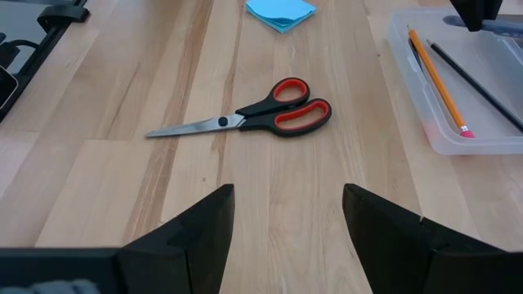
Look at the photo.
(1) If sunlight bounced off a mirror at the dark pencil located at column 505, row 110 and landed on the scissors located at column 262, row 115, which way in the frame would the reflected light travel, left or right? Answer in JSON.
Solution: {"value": "left"}
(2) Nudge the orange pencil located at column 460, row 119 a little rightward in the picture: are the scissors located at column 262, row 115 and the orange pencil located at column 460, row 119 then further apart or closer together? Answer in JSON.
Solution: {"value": "further apart"}
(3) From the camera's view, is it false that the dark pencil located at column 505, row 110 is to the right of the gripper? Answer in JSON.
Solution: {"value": "no"}
